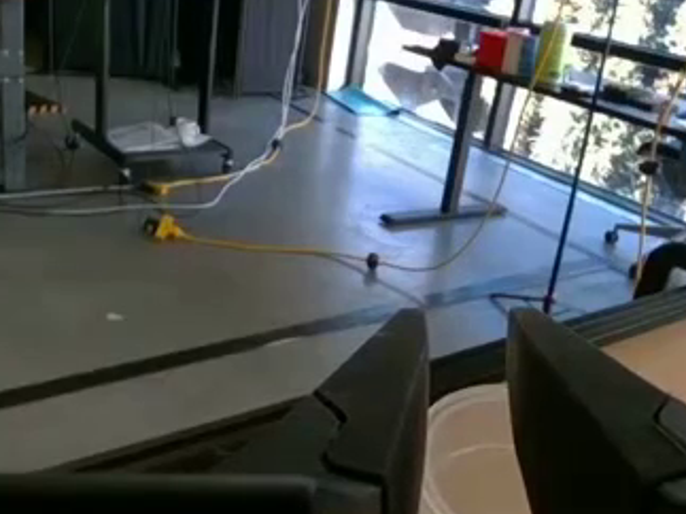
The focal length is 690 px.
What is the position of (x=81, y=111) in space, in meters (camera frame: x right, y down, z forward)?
(-1.382, -0.778, 3.709)

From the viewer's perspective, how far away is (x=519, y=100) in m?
4.089

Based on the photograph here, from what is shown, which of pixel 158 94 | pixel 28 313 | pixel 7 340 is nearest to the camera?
pixel 7 340

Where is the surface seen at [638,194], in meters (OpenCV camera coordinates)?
(1.540, -0.326, 3.470)

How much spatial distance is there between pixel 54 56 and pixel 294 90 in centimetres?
176.5

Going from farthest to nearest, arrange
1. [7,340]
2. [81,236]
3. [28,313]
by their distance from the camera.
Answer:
[81,236] → [28,313] → [7,340]

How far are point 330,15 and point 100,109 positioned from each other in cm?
226.7

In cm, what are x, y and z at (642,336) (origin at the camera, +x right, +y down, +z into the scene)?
(24.3, 6.5, 54.6)

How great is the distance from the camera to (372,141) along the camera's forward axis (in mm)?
4373

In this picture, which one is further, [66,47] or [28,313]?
[66,47]

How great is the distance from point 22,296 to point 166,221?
699 millimetres

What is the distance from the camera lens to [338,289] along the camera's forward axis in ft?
8.166

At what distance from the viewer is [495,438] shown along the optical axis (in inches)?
12.80

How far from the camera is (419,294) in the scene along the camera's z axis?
2.580 m

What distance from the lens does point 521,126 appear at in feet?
13.456

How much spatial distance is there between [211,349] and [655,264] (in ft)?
5.018

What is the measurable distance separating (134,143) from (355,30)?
2.504m

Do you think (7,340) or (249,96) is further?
(249,96)

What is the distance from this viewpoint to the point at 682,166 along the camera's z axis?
2580 millimetres

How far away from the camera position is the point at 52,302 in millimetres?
2116

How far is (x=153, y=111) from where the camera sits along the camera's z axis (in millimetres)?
3957

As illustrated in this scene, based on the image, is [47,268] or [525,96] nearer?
[47,268]

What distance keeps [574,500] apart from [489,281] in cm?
275.1
